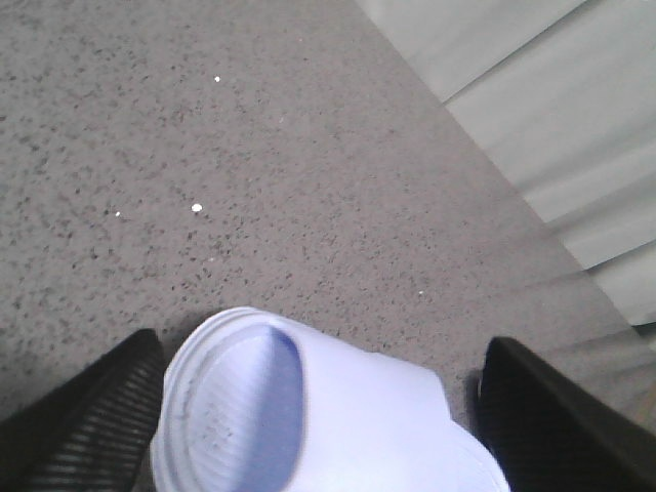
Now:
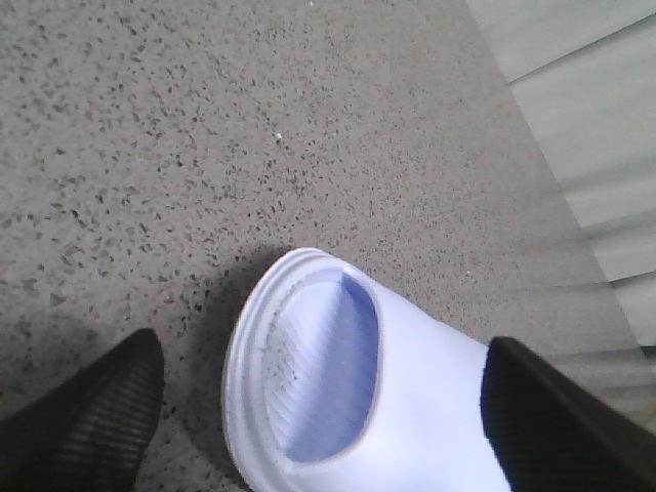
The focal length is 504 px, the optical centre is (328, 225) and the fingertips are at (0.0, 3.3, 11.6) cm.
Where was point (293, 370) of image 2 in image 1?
[228, 427]
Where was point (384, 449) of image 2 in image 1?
[317, 486]
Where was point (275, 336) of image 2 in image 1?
[196, 402]
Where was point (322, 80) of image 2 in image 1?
[237, 146]
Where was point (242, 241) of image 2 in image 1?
[168, 314]
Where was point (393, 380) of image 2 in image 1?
[319, 421]
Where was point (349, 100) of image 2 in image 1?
[268, 159]
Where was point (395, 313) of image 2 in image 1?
[321, 355]
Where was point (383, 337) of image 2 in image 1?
[307, 382]
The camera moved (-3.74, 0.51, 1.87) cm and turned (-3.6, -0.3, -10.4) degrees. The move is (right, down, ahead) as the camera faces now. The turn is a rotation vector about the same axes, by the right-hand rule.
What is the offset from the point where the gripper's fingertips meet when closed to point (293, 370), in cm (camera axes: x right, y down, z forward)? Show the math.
Same point in image 1: (228, 427)
Lens distortion: small
With the camera's turn undone = (228, 427) rotated by (3.6, 0.3, 10.4) degrees = (202, 371)
Parallax in x = 202 - 293 = -91 px
Pixels from centre = 202 - 328 = -126 px
Depth = (focal length * move right - pixels from centre * move ahead) / parallax = (504 * (-3.74) - (-126) * 1.87) / (-91) = (-1884.96 - (-235.62)) / (-91) = -1649.34 / (-91) = 18.1 cm
Right of the camera = (x - centre x) * depth / focal length = (293 - 328) * 18.1 / 504 = -1.3 cm
Down from the camera = (y - centre y) * depth / focal length = (370 - 225) * 18.1 / 504 = 5.2 cm
From the fingertips = (right, down, depth) - fingertips = (-1.3, 5.2, 18.1) - (0.0, 3.3, 11.6) = (-1.3, 1.9, 6.5) cm
If I closed now, would that point be between the fingertips? no
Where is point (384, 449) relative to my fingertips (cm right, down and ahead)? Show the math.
Same point in image 1: (317, 486)
Lens distortion: small
With the camera's turn undone = (317, 486) rotated by (3.6, 0.3, 10.4) degrees = (277, 441)
Parallax in x = 277 - 384 = -107 px
Pixels from centre = 277 - 328 = -51 px
Depth = (focal length * move right - pixels from centre * move ahead) / parallax = (504 * (-3.74) - (-51) * 1.87) / (-107) = (-1884.96 - (-95.37)) / (-107) = -1789.59 / (-107) = 16.7 cm
Right of the camera = (x - centre x) * depth / focal length = (384 - 328) * 16.7 / 504 = 1.9 cm
Down from the camera = (y - centre y) * depth / focal length = (449 - 225) * 16.7 / 504 = 7.4 cm
From the fingertips = (right, down, depth) - fingertips = (1.9, 7.4, 16.7) - (0.0, 3.3, 11.6) = (1.9, 4.1, 5.1) cm
If I closed now, would that point be between the fingertips? no
